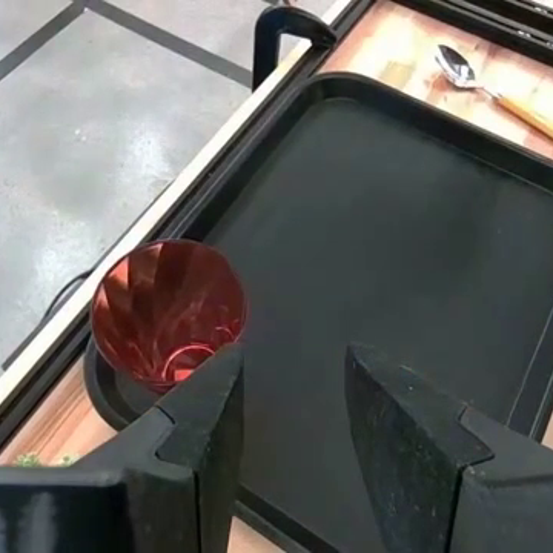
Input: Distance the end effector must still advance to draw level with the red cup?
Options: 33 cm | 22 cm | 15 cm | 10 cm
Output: 22 cm
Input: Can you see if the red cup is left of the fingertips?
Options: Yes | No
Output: Yes
